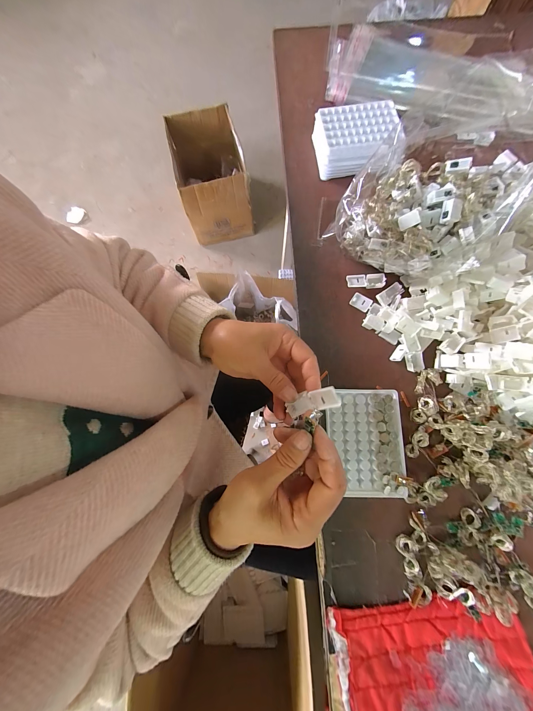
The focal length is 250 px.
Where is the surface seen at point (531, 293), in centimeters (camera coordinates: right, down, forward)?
(31.4, -7.3, 29.4)

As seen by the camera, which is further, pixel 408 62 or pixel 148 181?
pixel 148 181

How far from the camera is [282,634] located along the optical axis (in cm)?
81.9

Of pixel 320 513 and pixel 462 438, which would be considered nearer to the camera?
pixel 320 513

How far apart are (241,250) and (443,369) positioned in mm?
1102

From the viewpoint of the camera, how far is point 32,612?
0.147m

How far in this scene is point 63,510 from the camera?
146mm

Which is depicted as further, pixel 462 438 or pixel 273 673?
pixel 273 673

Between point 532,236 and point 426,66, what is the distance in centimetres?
37.8

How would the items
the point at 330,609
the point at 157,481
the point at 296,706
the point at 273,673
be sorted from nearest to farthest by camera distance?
the point at 157,481 → the point at 330,609 → the point at 296,706 → the point at 273,673

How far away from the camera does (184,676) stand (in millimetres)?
711

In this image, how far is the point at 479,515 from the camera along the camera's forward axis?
1.013 ft

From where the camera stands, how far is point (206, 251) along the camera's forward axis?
123.9 centimetres

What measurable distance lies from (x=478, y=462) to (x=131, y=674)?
1.377 feet

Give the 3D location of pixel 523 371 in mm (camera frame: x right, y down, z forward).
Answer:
(310, 19, 299)

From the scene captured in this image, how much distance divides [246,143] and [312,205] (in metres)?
1.572

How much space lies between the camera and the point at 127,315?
234mm

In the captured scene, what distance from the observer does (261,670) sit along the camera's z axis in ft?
2.358

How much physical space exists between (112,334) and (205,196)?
0.966m

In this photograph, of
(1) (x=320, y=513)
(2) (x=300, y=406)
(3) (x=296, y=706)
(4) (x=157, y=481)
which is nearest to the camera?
(1) (x=320, y=513)

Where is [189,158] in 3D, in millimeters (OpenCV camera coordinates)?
(-341, -880, 1107)

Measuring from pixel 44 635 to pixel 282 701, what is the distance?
90.9 cm

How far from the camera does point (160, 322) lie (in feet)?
0.972
